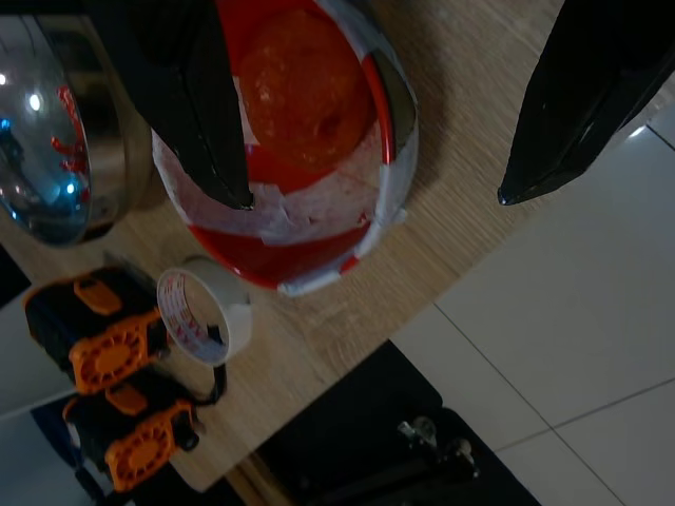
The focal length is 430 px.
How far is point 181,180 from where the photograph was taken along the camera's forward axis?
0.242 meters

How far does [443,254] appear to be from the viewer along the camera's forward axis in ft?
0.876

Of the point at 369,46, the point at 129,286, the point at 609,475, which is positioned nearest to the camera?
the point at 369,46

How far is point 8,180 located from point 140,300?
16.9 centimetres

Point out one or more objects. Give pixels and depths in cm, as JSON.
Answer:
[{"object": "red-and-white patterned bowl", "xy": [280, 255], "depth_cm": 24.6}]

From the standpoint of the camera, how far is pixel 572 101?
0.076 metres

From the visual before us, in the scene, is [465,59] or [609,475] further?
[609,475]

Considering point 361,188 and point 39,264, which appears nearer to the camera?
point 361,188

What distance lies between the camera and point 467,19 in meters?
0.210

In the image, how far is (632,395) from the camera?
87.8 cm

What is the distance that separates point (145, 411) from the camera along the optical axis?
48.1cm

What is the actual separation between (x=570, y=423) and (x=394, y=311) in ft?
2.914

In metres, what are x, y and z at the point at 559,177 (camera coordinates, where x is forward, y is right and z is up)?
(0.087, 0.045, 0.014)

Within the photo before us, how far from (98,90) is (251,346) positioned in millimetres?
251

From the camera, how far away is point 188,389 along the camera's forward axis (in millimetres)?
514

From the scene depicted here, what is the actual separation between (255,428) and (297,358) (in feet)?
0.458

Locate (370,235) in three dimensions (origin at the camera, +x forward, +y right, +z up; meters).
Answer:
(0.201, 0.015, 0.006)

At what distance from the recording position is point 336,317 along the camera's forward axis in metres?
0.338
